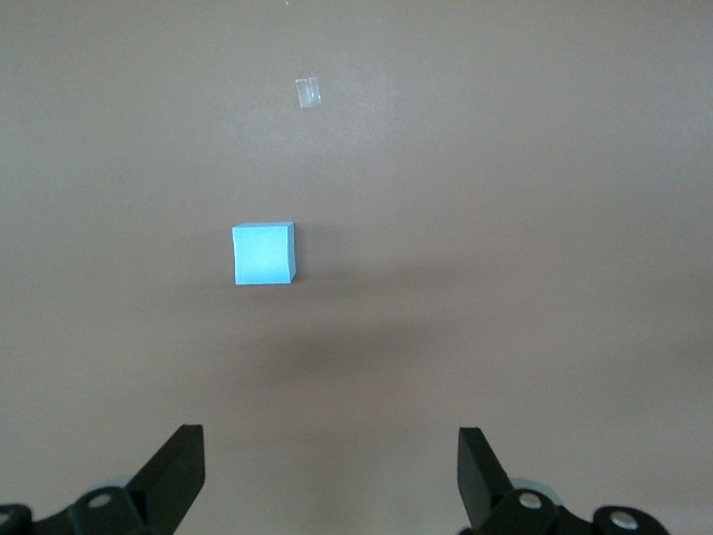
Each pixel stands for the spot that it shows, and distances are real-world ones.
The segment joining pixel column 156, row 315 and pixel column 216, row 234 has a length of 126 mm.
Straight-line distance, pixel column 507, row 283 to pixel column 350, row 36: 340 mm.
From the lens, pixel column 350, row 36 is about 467 mm away.
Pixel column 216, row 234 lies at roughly 503 mm from the camera.
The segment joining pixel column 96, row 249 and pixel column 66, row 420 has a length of 228 mm.
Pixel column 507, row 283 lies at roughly 535 mm from the camera.
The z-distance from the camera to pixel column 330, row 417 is 559 mm.
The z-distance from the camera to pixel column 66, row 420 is 540 mm.
